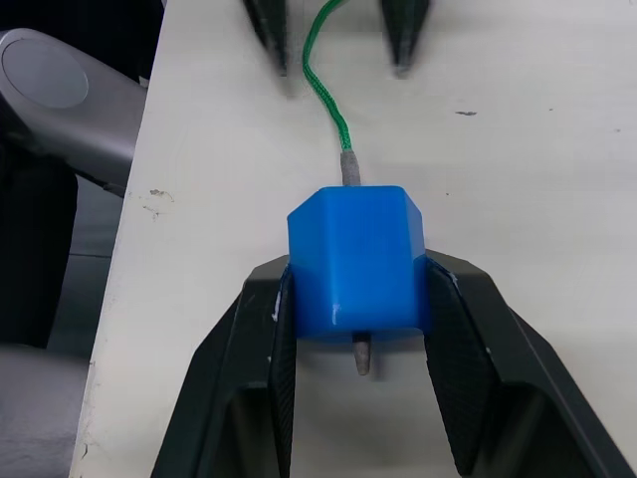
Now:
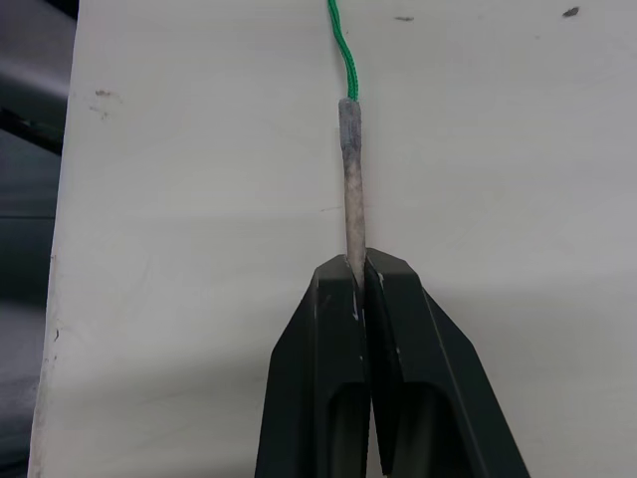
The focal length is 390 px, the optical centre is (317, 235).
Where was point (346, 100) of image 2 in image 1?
moved
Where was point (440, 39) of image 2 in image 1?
[504, 135]
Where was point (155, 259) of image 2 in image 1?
hidden
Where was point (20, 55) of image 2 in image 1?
[101, 125]
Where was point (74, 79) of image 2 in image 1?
[131, 178]
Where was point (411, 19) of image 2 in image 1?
[474, 114]
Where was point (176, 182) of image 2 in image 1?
[219, 288]
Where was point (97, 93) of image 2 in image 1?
[151, 192]
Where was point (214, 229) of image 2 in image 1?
hidden
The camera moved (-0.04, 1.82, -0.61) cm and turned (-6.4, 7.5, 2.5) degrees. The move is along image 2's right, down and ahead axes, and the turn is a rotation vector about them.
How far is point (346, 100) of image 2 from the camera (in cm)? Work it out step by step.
Same point in image 1: it moved, so can't triangulate
Depth by eye ≈ 11.2 cm
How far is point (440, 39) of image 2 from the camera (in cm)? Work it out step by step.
Same point in image 1: (504, 135)
Lens distortion: small
Corrected for the turn = (504, 135) rotated by (6.4, -7.5, -2.5) degrees = (445, 87)
Shift in y = 87 − 39 = 48 px
Pixels from centre = 87 − 235 = -148 px
Depth = (focal length × move down − pixels from centre × move ahead) / shift = (390 × 1.82 − (-148) × (-0.61)) / 48 = (709.8 − 90.28) / 48 = 619.52 / 48 = 12.9 cm
